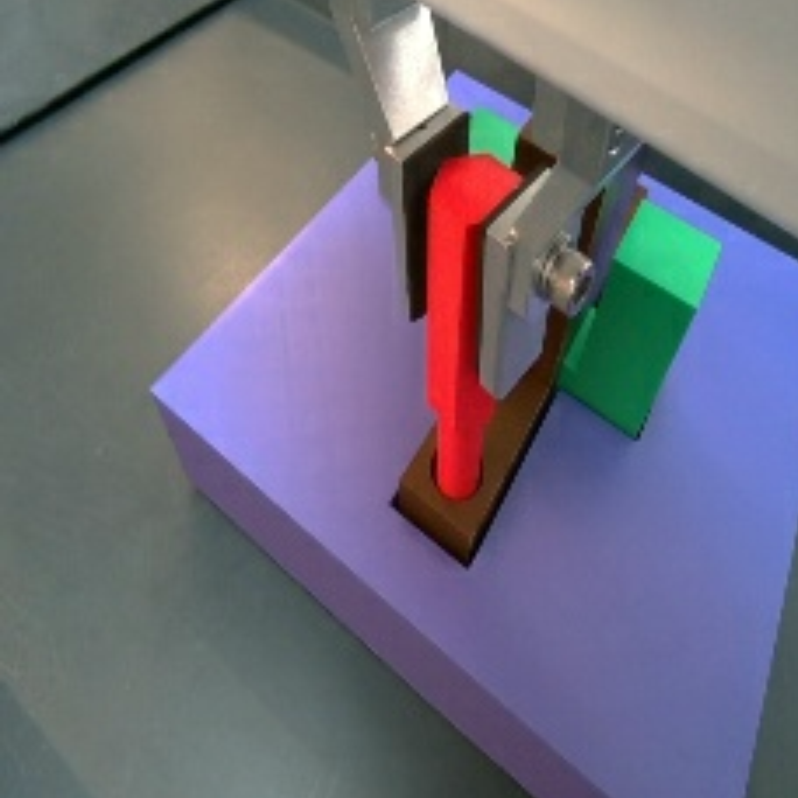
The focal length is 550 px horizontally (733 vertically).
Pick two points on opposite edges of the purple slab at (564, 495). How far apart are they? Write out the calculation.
Actual size: about 24.0 cm
Edge pixels: (404, 673), (782, 255)
Apparent size = sqrt((782 - 404)^2 + (673 - 255)^2) = 564 px
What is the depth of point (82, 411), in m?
0.27
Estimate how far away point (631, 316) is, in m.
0.19
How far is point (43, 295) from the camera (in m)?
0.29
